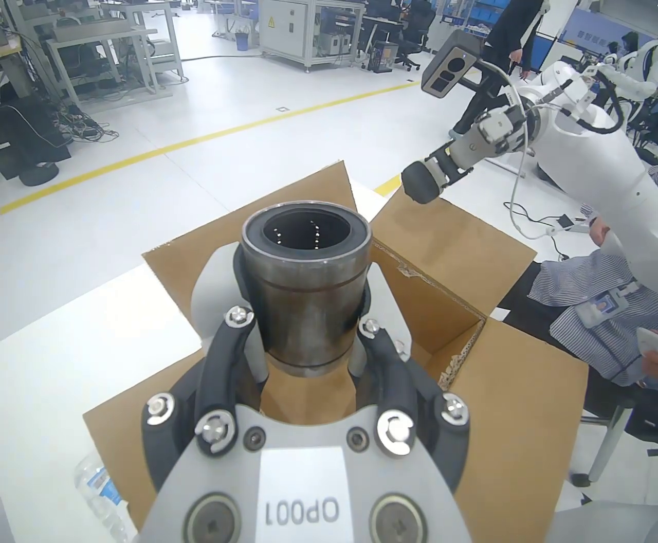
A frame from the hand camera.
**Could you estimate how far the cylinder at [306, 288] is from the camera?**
Approximately 8.7 centimeters.

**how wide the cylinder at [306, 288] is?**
About 5.2 centimeters across.

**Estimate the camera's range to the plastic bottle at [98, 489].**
About 26.3 centimeters from the camera.

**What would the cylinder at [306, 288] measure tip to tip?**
close to 8.2 centimeters

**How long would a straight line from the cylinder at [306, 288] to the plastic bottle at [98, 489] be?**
roughly 40.5 centimeters

